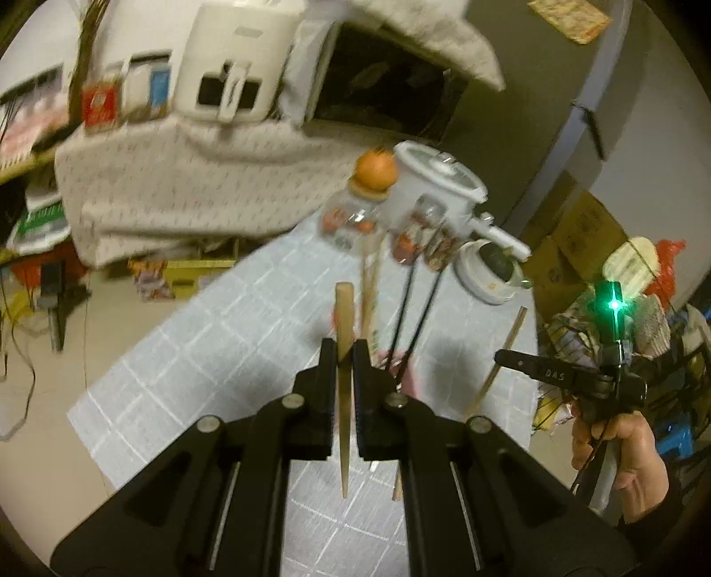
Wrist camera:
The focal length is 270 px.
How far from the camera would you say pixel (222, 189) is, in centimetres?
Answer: The camera is 56.6 centimetres from pixel (222, 189).
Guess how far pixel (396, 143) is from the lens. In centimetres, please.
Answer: Its depth is about 70.0 centimetres.
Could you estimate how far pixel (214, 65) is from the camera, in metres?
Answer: Close to 0.361 metres.
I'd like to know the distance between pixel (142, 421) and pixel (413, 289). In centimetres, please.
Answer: I'd say 50.1 centimetres.
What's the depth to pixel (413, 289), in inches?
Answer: It's 20.6 inches away.
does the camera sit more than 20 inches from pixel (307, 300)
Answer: nope
